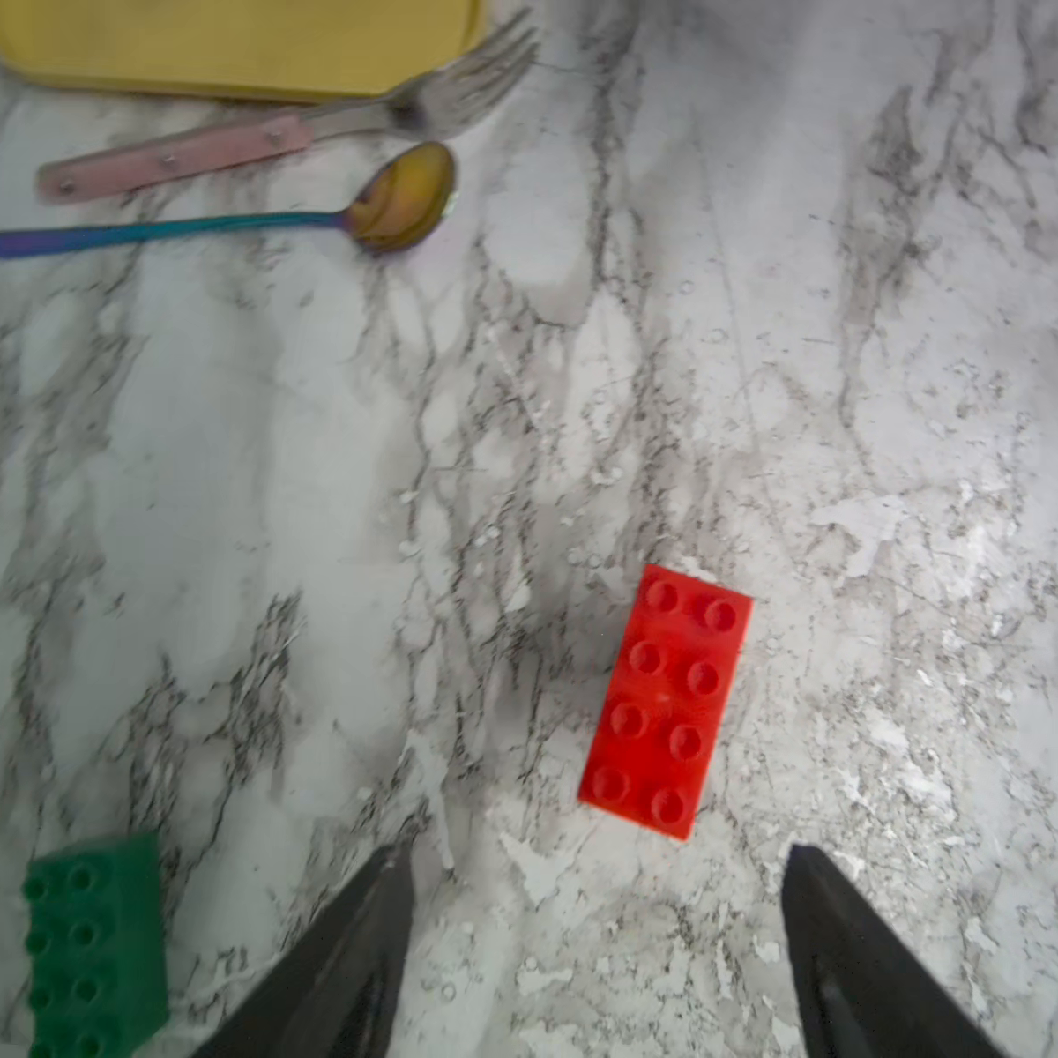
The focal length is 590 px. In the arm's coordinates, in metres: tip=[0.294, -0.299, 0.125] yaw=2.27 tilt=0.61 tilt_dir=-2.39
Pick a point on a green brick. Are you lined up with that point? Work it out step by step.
Green brick: at (94, 894)
Where the gripper would land if lowered straight down: (594, 788)
Error right in the image ≈ -0.161 m
Error up in the image ≈ -0.042 m
Image right, in the arm's axes = (cos(yaw), sin(yaw)) = (cos(2.27), sin(2.27)) = (-0.644, 0.765)
Image up, in the arm's axes = (-sin(yaw), cos(yaw)) = (-0.765, -0.644)
Move = error right · image right + error up · image up = -0.161 · (-0.644, 0.765) + (-0.042) · (-0.765, -0.644) = (0.136, -0.096) m
Target = tip + move = (0.294, -0.299) + (0.136, -0.096) = (0.430, -0.395) m
Length of the move = √(0.136² + (-0.096)²) = 0.166 m
Lined up (within 0.02 m)? 0.166 ≥ 0.02, so no
